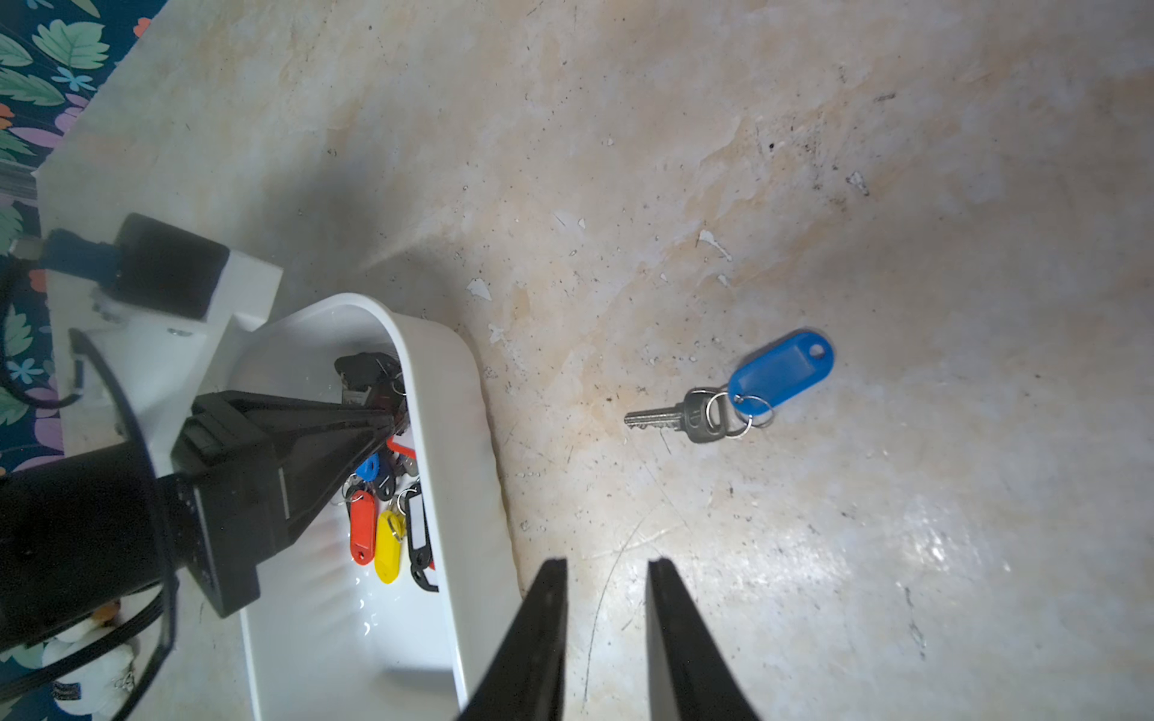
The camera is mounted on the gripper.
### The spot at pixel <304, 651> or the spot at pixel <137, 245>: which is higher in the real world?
spot at pixel <137, 245>

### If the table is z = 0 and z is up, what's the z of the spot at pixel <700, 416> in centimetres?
0.0

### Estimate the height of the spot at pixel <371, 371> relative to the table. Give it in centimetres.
1.9

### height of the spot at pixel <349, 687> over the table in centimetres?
2.6

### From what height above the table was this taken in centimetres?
20.6

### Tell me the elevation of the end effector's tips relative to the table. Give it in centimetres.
11.8

